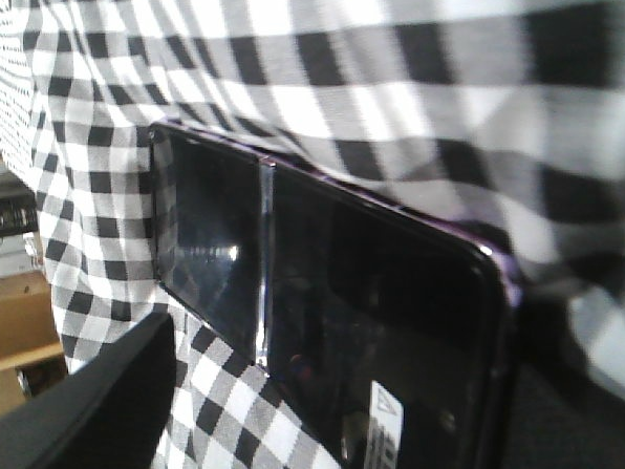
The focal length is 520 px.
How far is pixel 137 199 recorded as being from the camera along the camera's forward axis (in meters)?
0.215

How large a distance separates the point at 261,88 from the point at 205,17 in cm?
2.3

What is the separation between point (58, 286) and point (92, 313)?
0.025m

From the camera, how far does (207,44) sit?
122mm

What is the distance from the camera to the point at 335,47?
0.085 metres

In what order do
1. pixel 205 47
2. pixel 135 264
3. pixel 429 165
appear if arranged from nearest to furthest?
pixel 429 165, pixel 205 47, pixel 135 264

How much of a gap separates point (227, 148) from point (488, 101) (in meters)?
0.101

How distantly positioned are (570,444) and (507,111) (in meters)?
0.044

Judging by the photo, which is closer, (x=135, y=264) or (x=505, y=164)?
(x=505, y=164)

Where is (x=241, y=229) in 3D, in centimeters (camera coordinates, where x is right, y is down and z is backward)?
(-2.2, -0.2, -16.0)

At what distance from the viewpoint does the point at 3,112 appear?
1012 millimetres

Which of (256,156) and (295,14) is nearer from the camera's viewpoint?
(295,14)

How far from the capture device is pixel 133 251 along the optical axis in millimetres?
218

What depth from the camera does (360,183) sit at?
0.104m

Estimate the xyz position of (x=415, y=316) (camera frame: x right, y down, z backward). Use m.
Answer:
(0.020, 0.016, -0.101)

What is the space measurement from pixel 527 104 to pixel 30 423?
76 mm

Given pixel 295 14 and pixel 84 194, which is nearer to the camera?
pixel 295 14

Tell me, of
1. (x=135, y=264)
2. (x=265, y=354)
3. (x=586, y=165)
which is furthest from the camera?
(x=135, y=264)

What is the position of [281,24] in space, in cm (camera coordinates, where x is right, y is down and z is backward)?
(-0.5, -3.7, -9.1)

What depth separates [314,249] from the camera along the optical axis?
0.419 feet

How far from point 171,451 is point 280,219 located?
0.133 meters

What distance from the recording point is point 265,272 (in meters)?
0.152

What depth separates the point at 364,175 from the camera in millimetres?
99
